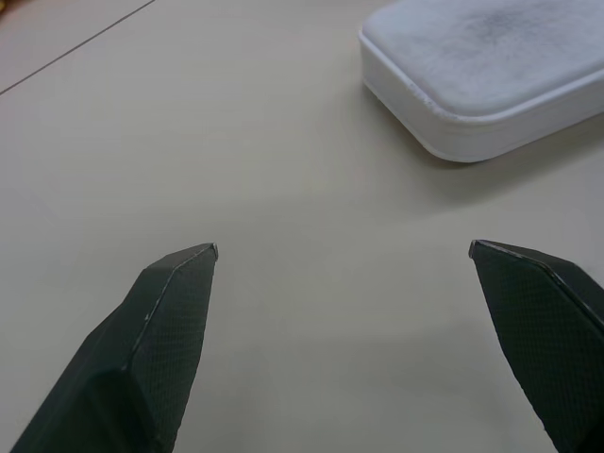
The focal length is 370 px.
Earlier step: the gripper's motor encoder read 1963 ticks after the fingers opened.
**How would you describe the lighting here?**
Dim and soft, with faint shadows

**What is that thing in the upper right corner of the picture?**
A white, box-like object with rounded corners

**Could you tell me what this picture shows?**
A close view of a pale, smooth surface with a white rounded-corner object on it and two dark gripper fingers reaching in from the bottom.

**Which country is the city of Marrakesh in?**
Morocco

**Can you tell how far the box seen at (480, 72) is from the camera?**
122mm

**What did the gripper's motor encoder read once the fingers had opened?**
1963 ticks

**From this vantage point, how far off is the spot at (464, 45)?**
129mm

